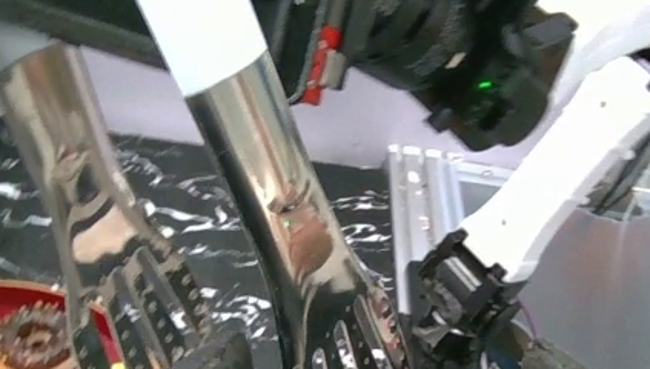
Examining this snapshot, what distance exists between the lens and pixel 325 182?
802 millimetres

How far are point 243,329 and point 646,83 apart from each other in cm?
41.2

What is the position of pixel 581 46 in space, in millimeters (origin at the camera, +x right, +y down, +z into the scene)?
(126, -67, 323)

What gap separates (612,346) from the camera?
2.284ft

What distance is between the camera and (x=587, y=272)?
769mm

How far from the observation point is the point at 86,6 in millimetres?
137

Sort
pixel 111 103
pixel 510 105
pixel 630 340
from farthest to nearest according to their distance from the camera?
pixel 111 103 > pixel 630 340 > pixel 510 105

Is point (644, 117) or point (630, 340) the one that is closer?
point (644, 117)

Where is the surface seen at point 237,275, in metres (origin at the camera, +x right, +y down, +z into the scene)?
(-0.087, 0.094, 0.682)

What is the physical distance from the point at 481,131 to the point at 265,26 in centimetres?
15.6

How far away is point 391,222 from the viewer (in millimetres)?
775

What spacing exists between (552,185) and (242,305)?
32.1 cm

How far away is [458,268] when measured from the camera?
0.554 m

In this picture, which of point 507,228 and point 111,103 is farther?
point 111,103

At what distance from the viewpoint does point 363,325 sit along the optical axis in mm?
139

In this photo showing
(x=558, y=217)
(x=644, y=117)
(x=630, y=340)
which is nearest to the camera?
(x=644, y=117)

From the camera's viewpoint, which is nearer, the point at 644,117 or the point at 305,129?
the point at 644,117

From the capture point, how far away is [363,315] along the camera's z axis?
0.456ft

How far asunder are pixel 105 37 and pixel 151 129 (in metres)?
0.694

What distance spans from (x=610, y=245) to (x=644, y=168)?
0.107m

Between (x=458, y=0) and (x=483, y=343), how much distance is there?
42.6 centimetres

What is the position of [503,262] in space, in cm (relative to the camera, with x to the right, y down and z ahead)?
(14.7, 6.4, 53.5)

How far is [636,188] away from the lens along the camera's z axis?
849mm
